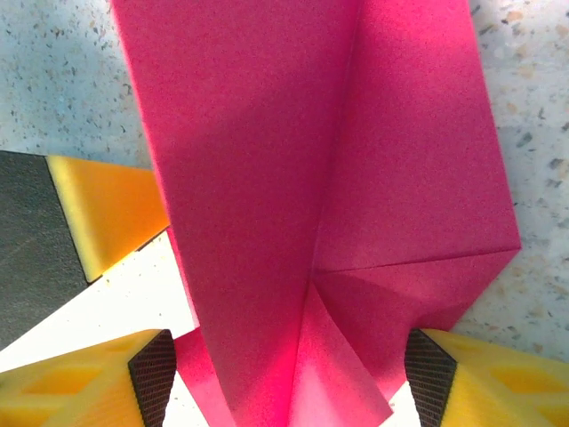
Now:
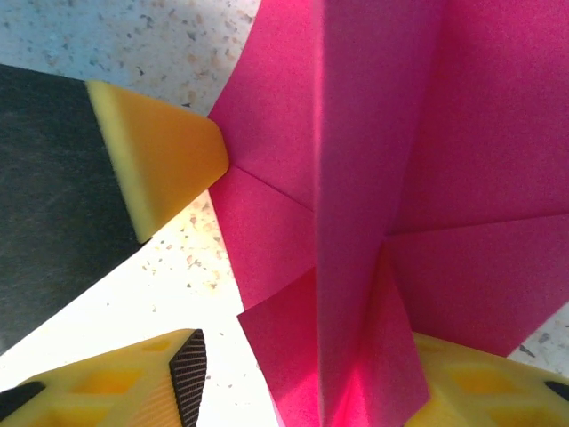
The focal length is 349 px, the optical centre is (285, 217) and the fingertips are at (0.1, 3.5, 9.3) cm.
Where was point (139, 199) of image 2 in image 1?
[88, 246]
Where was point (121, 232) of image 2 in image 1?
[73, 273]
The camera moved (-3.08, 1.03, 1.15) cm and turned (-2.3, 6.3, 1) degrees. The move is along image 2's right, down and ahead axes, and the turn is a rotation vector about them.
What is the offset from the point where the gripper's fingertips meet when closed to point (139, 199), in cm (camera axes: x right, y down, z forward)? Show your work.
Match in image 1: (88, 246)
Lens distortion: small
With the camera's turn undone = (88, 246) rotated by (2.3, -6.3, -1) degrees = (35, 238)
Parallax in x = 35 − 139 = -104 px
Pixels from centre = 35 − 285 = -250 px
Depth = (focal length × move right − pixels from centre × move ahead) / parallax = (349 × (-3.08) − (-250) × 1.15) / (-104) = (-1074.92 − (-287.5)) / (-104) = -787.42 / (-104) = 7.6 cm
Right of the camera = (x − centre x) × depth / focal length = (139 − 285) × 7.6 / 349 = -3.2 cm
Down from the camera = (y − centre y) × depth / focal length = (199 − 217) × 7.6 / 349 = -0.4 cm
Offset = (right, down, depth) − fingertips = (-3.2, -0.4, 7.6) − (0.1, 3.5, 9.3) = (-3.3, -3.9, -1.7) cm
Would the fingertips close on that exact spot? no
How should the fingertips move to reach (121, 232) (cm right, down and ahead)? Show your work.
Match in image 1: (73, 273)
Lens distortion: small
With the camera's turn undone = (73, 273) rotated by (2.3, -6.3, -1) degrees = (19, 267)
Parallax in x = 19 − 121 = -102 px
Pixels from centre = 19 − 285 = -266 px
Depth = (focal length × move right − pixels from centre × move ahead) / parallax = (349 × (-3.08) − (-266) × 1.15) / (-102) = (-1074.92 − (-305.9)) / (-102) = -769.02 / (-102) = 7.5 cm
Right of the camera = (x − centre x) × depth / focal length = (121 − 285) × 7.5 / 349 = -3.5 cm
Down from the camera = (y − centre y) × depth / focal length = (232 − 217) × 7.5 / 349 = 0.3 cm
Offset = (right, down, depth) − fingertips = (-3.5, 0.3, 7.5) − (0.1, 3.5, 9.3) = (-3.6, -3.2, -1.8) cm
Would the fingertips close on that exact spot? no
